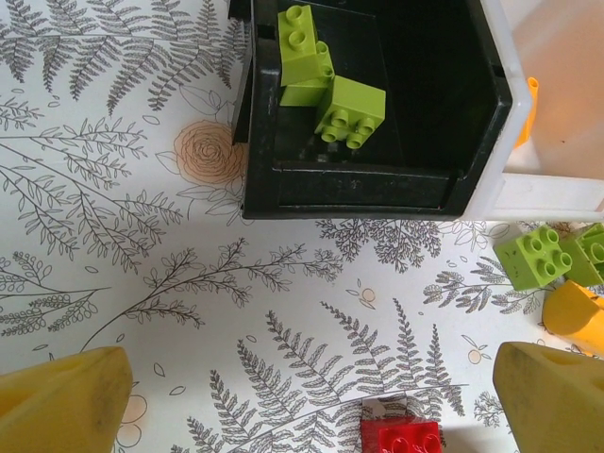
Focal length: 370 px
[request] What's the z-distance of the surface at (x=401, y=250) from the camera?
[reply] Approximately 21.8 cm
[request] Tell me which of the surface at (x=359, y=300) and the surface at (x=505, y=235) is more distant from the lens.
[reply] The surface at (x=505, y=235)
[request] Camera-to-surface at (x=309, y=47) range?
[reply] Approximately 18.3 cm
